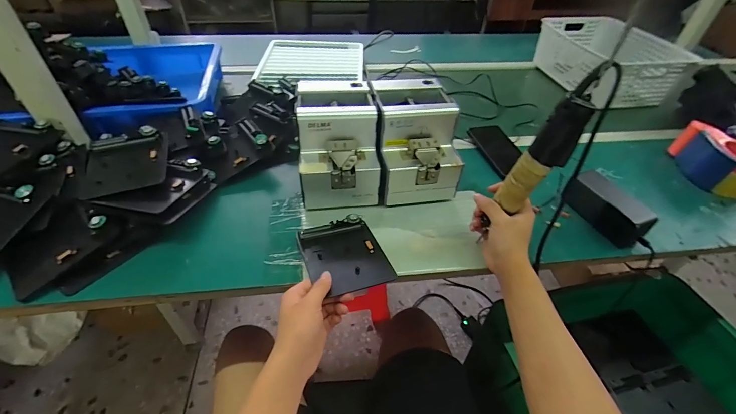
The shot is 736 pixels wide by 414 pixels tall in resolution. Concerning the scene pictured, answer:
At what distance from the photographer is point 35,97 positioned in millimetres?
547

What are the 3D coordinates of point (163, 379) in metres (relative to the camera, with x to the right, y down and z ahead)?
(-0.647, 0.546, 1.072)

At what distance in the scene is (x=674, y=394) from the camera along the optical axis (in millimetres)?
717

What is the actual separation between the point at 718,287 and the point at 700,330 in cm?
92.6

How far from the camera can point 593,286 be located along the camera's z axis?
2.932 ft

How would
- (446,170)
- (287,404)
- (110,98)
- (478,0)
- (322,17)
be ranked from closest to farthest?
1. (287,404)
2. (446,170)
3. (110,98)
4. (478,0)
5. (322,17)

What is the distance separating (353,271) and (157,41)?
94.7 cm

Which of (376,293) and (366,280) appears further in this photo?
(376,293)

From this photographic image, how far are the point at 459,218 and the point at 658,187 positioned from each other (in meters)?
0.45

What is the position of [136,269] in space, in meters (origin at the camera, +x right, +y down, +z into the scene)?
(-0.320, 0.086, 0.470)

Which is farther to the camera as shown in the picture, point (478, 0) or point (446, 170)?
point (478, 0)

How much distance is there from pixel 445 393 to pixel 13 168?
29.73 inches

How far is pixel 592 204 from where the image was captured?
1.818ft

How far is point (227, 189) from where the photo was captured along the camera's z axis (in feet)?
2.00

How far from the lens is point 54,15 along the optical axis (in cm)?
184.2

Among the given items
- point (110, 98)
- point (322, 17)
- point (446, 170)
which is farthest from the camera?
point (322, 17)

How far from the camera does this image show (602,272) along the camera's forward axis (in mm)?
1234

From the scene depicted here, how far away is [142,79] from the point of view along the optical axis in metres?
0.75

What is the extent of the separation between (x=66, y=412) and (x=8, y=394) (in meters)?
0.22

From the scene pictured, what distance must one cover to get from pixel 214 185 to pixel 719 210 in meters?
0.90

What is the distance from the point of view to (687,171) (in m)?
0.68

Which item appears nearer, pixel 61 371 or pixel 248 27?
pixel 61 371

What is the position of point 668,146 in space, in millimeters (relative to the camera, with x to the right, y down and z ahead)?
(654, -133, 739)
